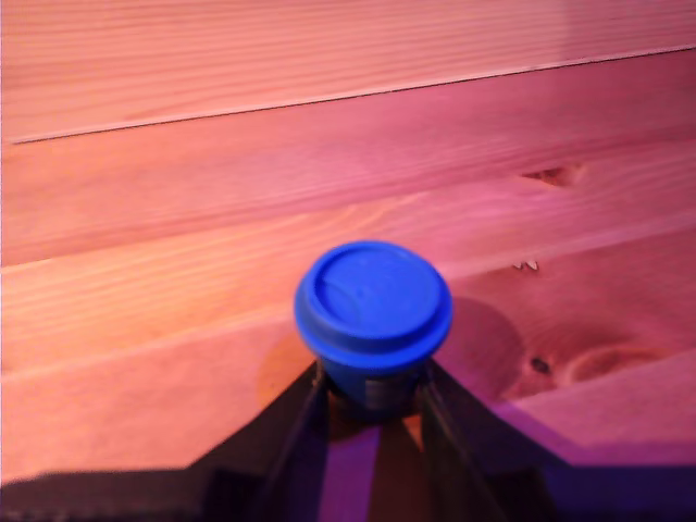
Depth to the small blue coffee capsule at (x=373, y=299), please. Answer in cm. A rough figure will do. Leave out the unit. 11
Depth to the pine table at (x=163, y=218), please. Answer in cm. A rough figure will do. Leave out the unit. 19
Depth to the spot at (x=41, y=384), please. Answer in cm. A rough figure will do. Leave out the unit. 14
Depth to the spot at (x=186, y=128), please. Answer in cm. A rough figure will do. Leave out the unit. 23
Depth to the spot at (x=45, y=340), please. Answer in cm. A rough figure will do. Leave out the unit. 15
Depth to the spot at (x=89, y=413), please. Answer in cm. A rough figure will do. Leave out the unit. 13
